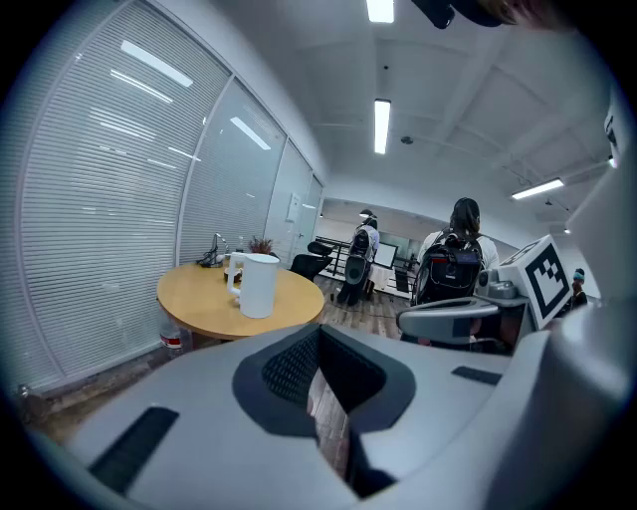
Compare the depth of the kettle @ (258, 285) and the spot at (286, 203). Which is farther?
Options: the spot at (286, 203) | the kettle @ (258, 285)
the spot at (286, 203)
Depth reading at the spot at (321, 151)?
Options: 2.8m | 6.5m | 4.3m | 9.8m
2.8m
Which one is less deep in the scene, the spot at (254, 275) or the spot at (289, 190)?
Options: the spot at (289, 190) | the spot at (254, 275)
the spot at (254, 275)
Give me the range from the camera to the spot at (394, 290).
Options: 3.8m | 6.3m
3.8m
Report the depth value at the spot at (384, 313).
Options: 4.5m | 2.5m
2.5m
